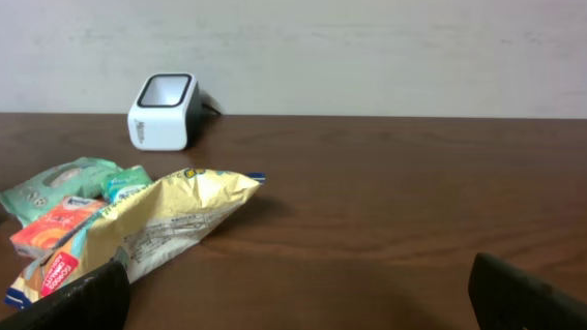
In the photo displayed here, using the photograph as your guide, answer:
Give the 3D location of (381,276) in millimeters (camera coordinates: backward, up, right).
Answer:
(-298, -100, 78)

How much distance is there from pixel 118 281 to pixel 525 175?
0.485 m

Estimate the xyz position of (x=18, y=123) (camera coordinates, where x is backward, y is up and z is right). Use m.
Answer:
(-0.614, 0.077, -0.510)

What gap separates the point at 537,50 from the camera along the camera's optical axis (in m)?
0.531

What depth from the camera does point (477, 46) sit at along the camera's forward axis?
21.05 inches

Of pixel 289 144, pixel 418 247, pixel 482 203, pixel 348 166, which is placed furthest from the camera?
pixel 289 144

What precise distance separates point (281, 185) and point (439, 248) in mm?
194

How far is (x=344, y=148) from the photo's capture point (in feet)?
1.642

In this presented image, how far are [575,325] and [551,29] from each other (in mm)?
619

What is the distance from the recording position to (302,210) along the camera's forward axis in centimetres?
38.1

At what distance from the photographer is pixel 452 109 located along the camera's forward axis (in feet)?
1.932

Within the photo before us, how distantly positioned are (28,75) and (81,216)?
454 millimetres

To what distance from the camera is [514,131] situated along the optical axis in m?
0.532

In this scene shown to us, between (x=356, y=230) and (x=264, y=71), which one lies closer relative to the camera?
(x=356, y=230)

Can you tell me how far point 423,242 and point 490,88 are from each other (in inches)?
14.63

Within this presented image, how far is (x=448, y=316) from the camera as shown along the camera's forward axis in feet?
0.865

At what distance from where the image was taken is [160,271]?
1.021ft

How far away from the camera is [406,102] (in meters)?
0.590

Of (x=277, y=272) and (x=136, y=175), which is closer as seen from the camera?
(x=277, y=272)

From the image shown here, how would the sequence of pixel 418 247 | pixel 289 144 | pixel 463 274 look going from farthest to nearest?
pixel 289 144 → pixel 418 247 → pixel 463 274

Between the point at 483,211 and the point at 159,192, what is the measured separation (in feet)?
1.104

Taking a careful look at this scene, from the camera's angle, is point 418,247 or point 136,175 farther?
point 136,175

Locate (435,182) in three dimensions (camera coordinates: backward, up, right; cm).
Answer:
(-42.0, -2.2, 17.8)
